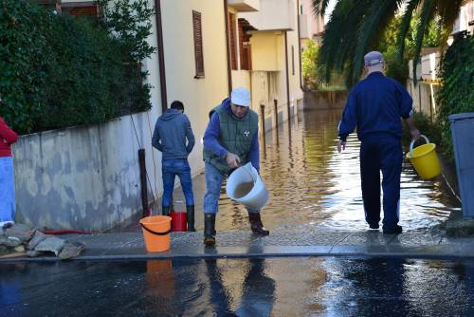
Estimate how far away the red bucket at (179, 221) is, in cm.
1466.1
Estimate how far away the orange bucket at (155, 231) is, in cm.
1127.9
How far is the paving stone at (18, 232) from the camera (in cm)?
1154.9
